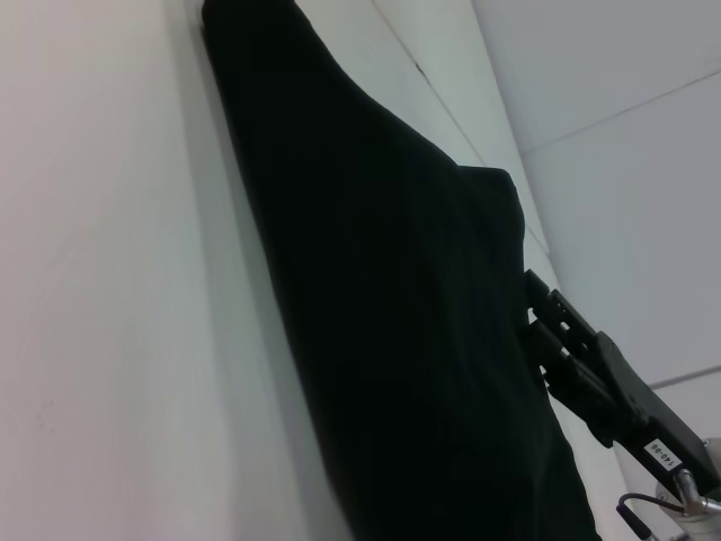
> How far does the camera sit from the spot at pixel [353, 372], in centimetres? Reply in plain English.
The spot at pixel [353, 372] has a depth from the camera of 22.0 cm.
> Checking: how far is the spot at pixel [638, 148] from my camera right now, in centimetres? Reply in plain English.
Measured from the camera, the spot at pixel [638, 148] is 94.3 cm away.
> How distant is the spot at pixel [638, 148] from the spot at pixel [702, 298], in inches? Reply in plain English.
The spot at pixel [702, 298] and the spot at pixel [638, 148] sit about 8.9 in from each other.
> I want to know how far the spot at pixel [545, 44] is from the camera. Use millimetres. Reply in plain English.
The spot at pixel [545, 44] lies at roughly 1054 mm from the camera.
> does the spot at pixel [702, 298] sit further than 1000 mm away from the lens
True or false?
False
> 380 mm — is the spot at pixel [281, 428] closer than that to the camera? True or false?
True
